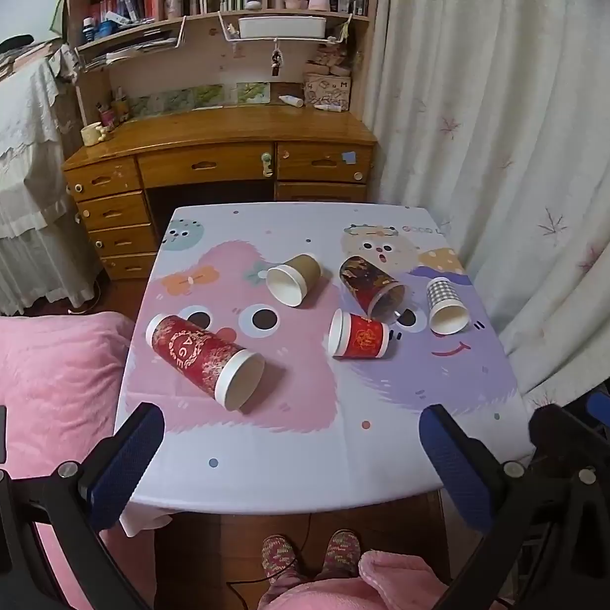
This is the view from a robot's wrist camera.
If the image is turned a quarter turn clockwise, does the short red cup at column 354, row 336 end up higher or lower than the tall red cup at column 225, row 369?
Lower
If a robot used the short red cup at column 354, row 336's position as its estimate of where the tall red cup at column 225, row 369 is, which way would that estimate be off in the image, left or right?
Right
